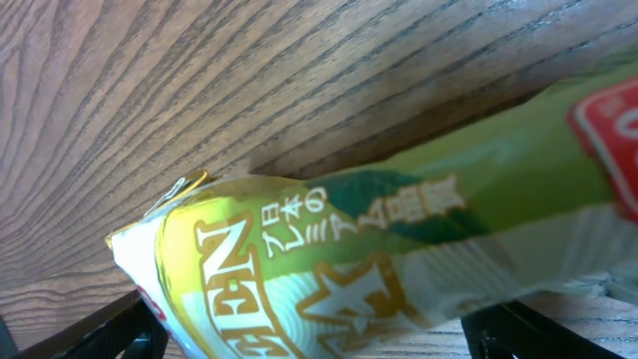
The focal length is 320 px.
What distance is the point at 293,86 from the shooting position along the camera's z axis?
0.349 feet

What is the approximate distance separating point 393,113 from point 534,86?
0.035 metres

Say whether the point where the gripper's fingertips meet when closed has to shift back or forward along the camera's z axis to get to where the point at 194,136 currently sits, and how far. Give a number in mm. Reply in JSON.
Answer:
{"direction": "forward", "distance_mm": 36}

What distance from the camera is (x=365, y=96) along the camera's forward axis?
9.7cm

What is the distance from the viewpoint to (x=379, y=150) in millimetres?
100

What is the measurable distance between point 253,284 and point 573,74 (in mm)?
86

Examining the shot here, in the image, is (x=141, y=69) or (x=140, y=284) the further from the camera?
(x=141, y=69)

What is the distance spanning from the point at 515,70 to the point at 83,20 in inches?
6.69

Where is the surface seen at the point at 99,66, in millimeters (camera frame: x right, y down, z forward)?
(-98, -50, 145)

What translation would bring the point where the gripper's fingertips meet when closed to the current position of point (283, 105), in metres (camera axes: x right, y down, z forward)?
(-0.011, -0.060, 0.015)

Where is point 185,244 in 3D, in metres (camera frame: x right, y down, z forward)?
(-0.028, 0.014, 0.068)

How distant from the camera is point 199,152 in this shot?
0.132 meters

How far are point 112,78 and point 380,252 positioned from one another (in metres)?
0.146

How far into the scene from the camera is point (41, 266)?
0.737 feet

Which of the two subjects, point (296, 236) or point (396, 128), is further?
point (396, 128)

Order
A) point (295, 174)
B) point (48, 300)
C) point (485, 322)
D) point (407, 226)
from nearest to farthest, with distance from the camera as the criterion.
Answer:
point (407, 226) → point (485, 322) → point (295, 174) → point (48, 300)

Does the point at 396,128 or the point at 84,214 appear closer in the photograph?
the point at 396,128

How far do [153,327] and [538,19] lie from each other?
0.402ft

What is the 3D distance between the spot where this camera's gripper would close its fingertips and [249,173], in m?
0.053

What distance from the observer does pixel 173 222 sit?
0.232ft

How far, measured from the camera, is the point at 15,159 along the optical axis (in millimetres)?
200

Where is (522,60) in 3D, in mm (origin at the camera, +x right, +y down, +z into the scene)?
(51, -29, 79)

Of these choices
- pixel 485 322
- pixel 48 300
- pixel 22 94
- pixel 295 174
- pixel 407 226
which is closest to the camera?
pixel 407 226

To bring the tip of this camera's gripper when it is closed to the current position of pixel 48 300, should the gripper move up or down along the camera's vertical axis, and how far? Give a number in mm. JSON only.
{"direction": "down", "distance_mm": 55}

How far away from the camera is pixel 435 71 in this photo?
8.7 centimetres

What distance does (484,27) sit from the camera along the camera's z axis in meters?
0.080

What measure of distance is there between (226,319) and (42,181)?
19.8 cm
